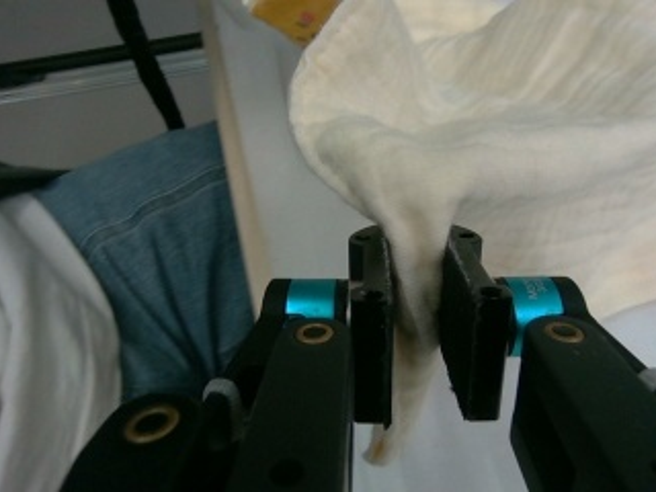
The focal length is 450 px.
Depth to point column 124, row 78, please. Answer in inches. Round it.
51 in
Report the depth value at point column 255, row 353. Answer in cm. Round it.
7 cm
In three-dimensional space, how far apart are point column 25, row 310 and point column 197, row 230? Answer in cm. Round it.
11 cm
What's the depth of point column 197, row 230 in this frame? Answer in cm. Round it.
32 cm
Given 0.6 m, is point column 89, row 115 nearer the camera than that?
no
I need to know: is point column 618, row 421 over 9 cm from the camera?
no
